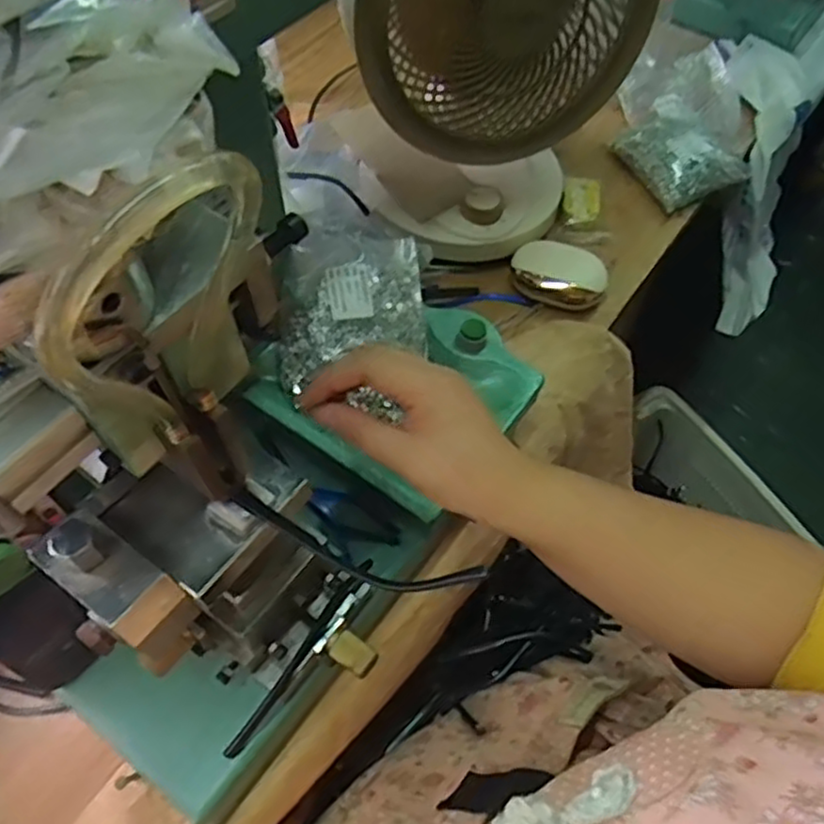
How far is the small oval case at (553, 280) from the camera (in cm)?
65.7
